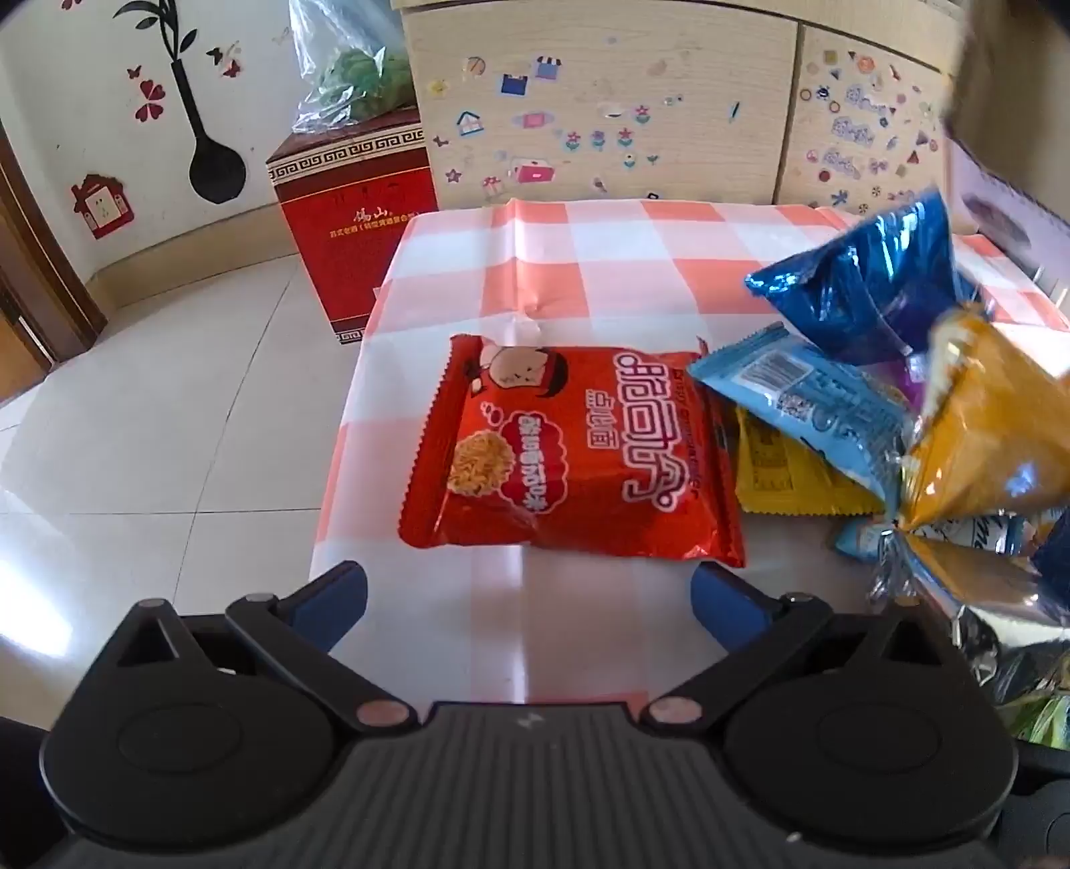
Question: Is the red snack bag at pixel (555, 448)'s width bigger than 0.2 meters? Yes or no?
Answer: No

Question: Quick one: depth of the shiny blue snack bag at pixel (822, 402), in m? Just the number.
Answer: 0.143

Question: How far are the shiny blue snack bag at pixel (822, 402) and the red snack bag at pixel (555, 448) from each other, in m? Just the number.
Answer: 0.091

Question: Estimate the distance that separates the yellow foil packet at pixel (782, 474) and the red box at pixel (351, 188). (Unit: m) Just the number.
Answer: 0.529

